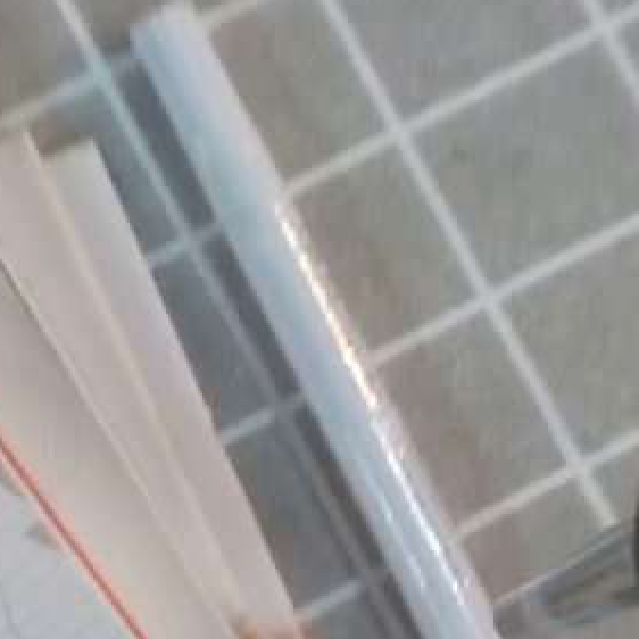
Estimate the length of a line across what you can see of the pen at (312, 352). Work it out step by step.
Actual span: about 1.4 cm
Edges: (290, 363), (353, 332)
Apparent span = sqrt((353 - 290)^2 + (363 - 332)^2) = 70 px
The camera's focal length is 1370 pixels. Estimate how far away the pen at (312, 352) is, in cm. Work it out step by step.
Depth = focal length * actual span / apparent span = 1370 * 1.4 / 70 = 27.4 cm
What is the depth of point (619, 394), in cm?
27.7
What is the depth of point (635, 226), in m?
0.279
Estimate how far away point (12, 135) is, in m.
0.273
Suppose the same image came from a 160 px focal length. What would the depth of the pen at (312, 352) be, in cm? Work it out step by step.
Depth = focal length * actual span / apparent span = 160 * 1.4 / 70 = 3.2 cm
